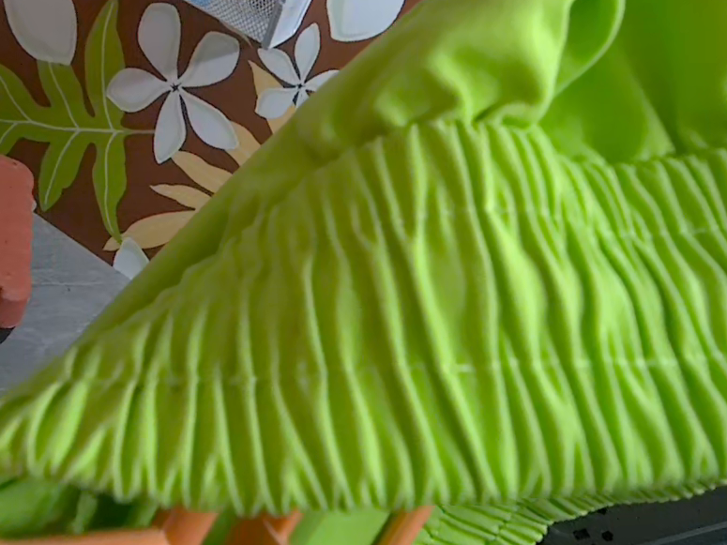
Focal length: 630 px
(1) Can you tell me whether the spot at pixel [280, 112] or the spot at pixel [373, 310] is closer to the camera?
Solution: The spot at pixel [373, 310].
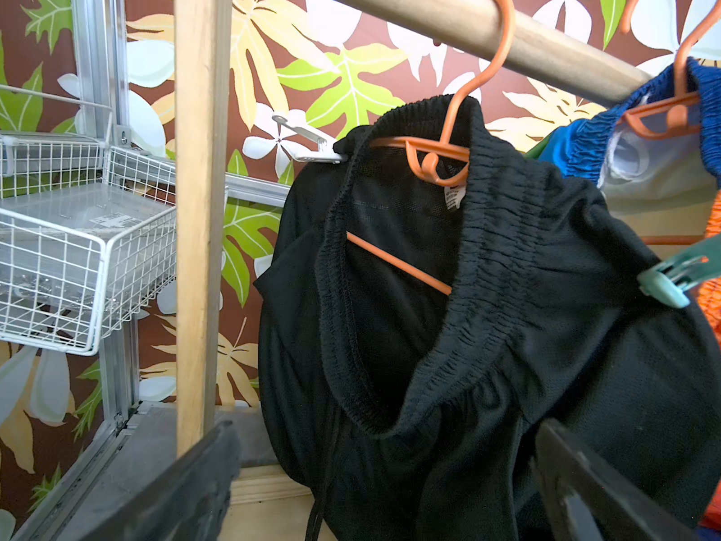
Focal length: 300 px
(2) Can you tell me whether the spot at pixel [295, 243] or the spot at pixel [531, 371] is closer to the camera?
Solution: The spot at pixel [531, 371].
